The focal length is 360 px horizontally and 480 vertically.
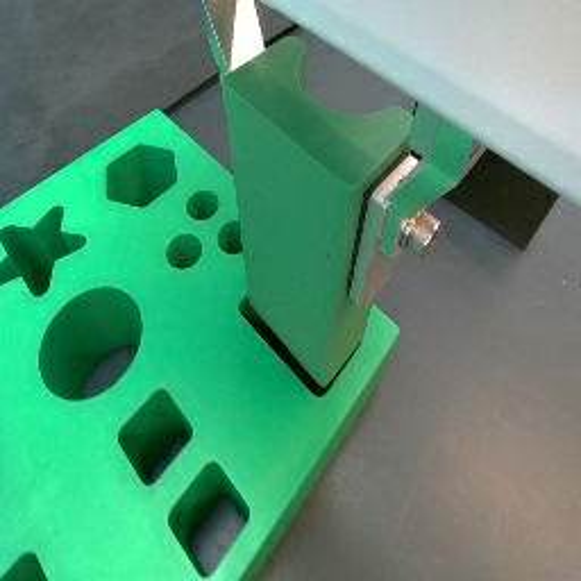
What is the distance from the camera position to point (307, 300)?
14.8 cm

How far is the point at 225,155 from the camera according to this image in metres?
0.341

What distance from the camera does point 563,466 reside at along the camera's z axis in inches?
8.40

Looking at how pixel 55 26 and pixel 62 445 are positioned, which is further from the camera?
pixel 55 26

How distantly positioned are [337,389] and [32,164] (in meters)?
0.290

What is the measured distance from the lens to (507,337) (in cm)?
25.4

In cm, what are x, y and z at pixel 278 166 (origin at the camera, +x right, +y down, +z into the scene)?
(-0.2, -3.2, 12.2)

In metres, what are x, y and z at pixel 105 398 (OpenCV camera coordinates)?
(-0.088, 0.039, 0.174)

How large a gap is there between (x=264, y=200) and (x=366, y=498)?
143 mm

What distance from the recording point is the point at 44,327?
192 mm

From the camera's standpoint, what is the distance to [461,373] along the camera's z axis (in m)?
0.241

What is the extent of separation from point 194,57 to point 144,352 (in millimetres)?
284

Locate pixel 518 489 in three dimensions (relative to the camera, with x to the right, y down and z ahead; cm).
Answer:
(13.8, 8.7, 20.7)

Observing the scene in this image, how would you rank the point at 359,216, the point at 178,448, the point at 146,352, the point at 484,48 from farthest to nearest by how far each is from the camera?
the point at 178,448
the point at 146,352
the point at 359,216
the point at 484,48

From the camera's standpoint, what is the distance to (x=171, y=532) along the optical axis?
0.149 m

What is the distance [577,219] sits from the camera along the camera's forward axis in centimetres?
31.1

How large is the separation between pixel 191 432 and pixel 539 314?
25.6 centimetres

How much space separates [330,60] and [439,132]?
38.4 cm

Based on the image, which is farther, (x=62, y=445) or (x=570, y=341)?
(x=570, y=341)

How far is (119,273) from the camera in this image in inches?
8.24

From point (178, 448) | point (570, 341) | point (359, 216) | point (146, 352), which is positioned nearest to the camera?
point (359, 216)

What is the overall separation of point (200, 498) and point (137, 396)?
0.049 meters

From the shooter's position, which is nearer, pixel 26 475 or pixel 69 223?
pixel 26 475
